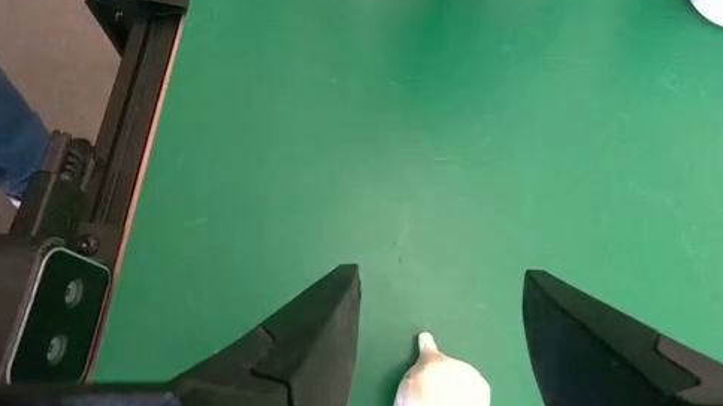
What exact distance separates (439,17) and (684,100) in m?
0.148

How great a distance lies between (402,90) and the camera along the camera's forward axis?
0.766ft

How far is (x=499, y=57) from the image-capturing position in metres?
0.249

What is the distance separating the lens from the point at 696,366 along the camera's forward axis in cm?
6.1

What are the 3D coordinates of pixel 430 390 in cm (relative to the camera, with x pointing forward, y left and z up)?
(16.8, -2.5, -6.6)

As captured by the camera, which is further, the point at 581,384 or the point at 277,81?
the point at 277,81

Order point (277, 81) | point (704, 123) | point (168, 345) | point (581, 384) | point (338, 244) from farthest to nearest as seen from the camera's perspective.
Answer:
point (704, 123) > point (277, 81) > point (338, 244) > point (168, 345) > point (581, 384)

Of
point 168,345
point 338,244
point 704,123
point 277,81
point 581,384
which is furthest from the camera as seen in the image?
point 704,123

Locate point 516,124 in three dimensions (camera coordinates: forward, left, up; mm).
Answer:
(237, -78, 39)

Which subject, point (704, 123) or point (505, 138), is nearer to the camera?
point (505, 138)

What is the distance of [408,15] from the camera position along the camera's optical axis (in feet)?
0.816

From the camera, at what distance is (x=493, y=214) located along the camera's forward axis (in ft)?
0.724

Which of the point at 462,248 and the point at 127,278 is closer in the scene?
the point at 127,278

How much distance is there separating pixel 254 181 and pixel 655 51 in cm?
23.8

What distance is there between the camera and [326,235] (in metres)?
0.206

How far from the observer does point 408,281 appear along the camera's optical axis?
0.672 feet

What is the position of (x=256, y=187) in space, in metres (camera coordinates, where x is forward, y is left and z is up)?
(0.208, 0.044, 0.007)

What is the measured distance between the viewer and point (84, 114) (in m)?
1.043

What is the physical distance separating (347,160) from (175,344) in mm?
101

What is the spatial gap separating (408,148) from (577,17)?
13.7 cm

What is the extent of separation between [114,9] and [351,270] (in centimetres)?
20.4

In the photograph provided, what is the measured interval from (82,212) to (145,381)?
6.6 cm

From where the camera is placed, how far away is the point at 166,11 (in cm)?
23.3
